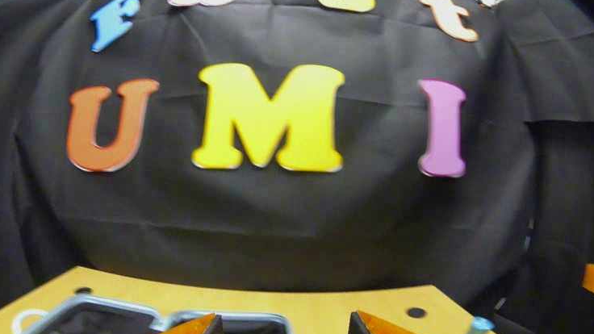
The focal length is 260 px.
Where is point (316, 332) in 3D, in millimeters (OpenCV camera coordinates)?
(41, 362, 398)

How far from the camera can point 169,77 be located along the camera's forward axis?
0.558 meters

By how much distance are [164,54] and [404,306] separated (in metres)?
0.948

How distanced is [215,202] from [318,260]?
0.941ft

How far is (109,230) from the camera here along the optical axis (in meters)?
0.540

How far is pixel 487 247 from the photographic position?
22.59 inches

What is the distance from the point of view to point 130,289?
0.489 meters

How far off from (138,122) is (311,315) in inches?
26.36

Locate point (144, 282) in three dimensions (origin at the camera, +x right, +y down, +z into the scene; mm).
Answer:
(-420, 338, 535)

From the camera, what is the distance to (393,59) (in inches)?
23.14

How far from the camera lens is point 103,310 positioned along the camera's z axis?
31.2 cm

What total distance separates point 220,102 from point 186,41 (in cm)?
24.1

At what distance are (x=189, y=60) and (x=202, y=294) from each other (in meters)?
0.666

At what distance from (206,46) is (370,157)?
51.2 centimetres

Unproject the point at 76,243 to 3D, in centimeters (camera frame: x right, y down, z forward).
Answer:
(-67.1, 22.4, 52.5)

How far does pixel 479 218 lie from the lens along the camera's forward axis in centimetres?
59.8

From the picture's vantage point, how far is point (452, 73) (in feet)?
1.979

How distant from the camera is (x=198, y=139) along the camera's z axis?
21.95 inches
